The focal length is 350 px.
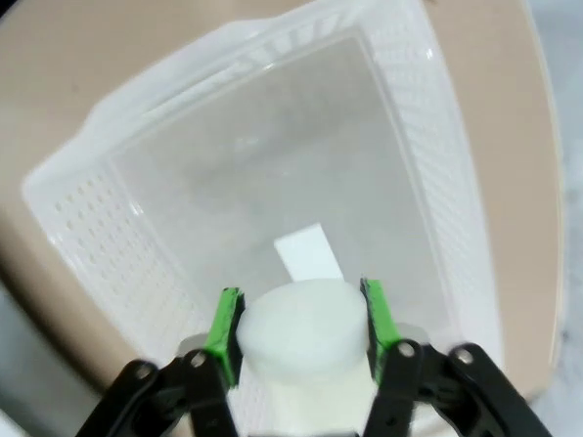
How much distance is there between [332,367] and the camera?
0.119m

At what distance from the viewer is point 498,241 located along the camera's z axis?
0.822ft

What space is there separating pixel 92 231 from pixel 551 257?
14.19 inches

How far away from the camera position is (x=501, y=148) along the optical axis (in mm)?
220

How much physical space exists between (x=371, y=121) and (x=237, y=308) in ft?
0.467

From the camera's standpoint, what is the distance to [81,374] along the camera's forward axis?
0.316 metres

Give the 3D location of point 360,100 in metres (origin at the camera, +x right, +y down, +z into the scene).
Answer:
(0.042, -0.073, 0.208)

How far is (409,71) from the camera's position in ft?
0.520

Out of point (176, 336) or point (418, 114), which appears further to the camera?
point (176, 336)

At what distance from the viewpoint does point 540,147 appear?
21.8cm

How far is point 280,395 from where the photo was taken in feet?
0.425

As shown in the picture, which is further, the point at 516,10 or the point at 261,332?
the point at 516,10

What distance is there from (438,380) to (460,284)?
0.617 feet

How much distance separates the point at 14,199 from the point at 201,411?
270 millimetres

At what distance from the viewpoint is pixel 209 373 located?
0.094 meters

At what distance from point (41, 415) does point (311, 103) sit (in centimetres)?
53.9

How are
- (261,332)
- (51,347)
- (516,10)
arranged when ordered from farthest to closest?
(51,347) → (516,10) → (261,332)

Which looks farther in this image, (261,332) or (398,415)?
(261,332)

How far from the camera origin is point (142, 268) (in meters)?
0.223

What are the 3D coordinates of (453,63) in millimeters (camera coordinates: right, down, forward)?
(104, -101, 198)

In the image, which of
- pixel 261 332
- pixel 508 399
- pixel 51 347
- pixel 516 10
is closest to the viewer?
pixel 508 399

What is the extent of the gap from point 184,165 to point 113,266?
0.260 feet

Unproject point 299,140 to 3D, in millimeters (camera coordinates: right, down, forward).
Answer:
(5, -49, 219)
